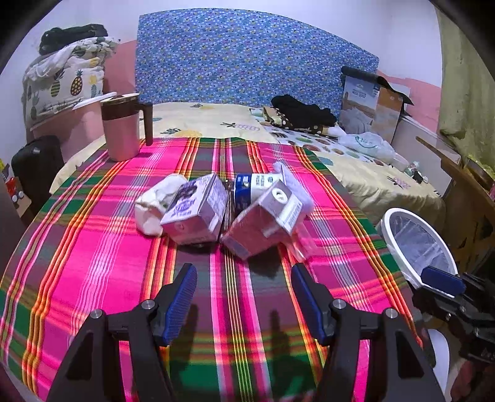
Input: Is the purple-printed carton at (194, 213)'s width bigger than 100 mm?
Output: no
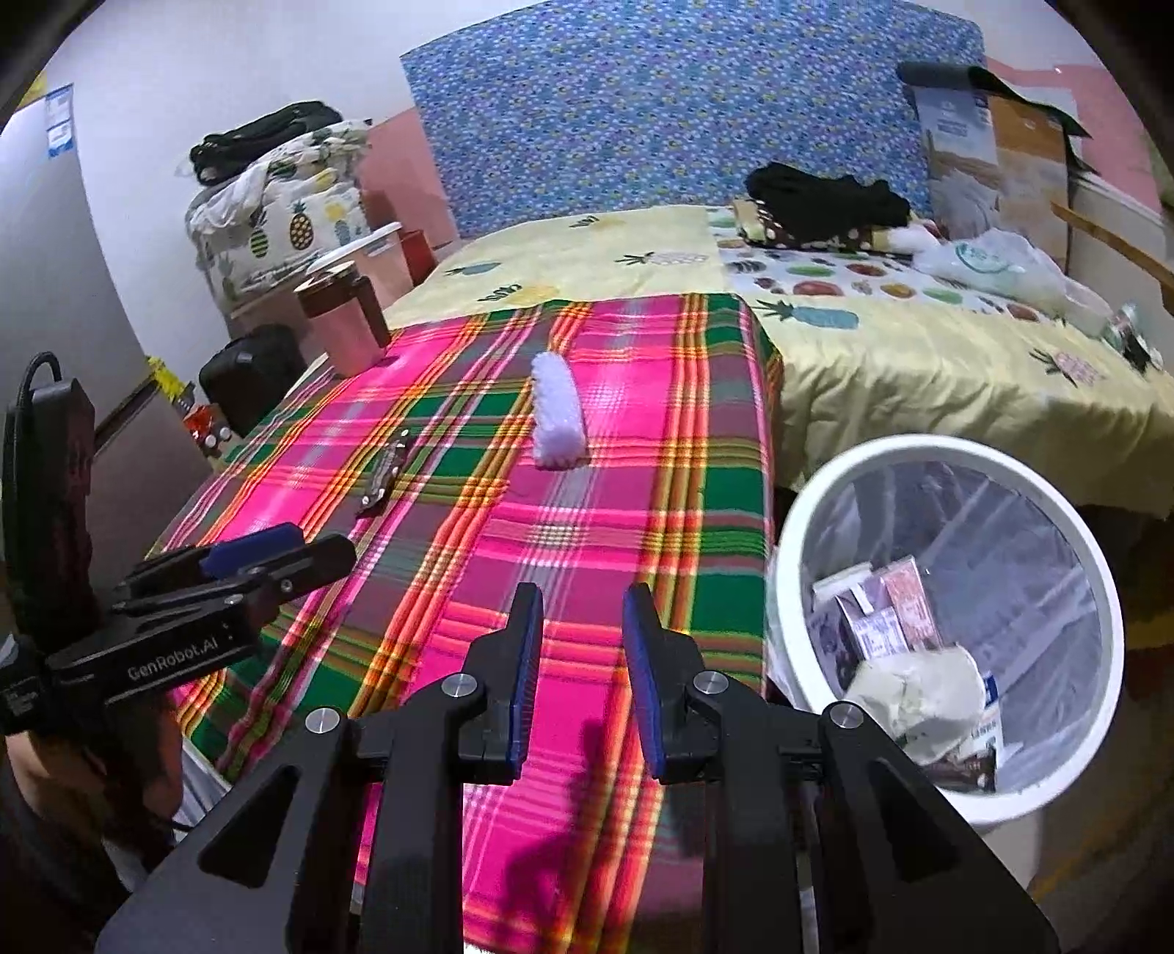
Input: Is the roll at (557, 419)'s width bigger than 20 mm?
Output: yes
